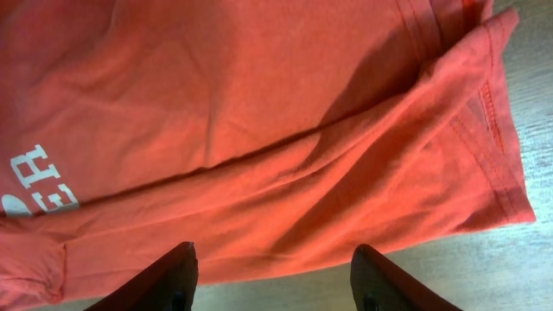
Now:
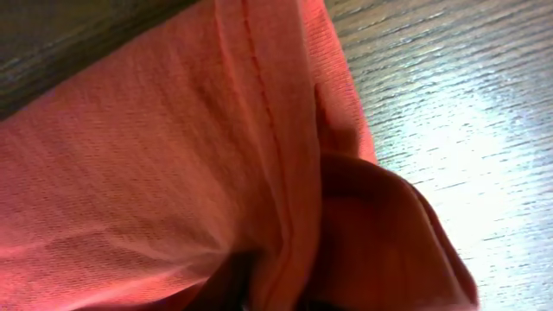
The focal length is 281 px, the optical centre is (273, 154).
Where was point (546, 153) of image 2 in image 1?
out of view
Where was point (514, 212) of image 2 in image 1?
out of view
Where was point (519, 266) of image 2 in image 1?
out of view
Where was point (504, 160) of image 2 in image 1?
out of view
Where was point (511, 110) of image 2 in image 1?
out of view
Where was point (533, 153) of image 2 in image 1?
out of view
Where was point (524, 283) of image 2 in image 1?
out of view
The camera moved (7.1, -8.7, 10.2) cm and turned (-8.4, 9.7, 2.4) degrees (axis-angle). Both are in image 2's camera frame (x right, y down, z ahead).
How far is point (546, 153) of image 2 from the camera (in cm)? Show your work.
In image 1: out of view, so can't triangulate
Depth by eye ~ 7.4 cm
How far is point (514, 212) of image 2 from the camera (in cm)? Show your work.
In image 1: out of view, so can't triangulate
Depth by eye ~ 8.5 cm
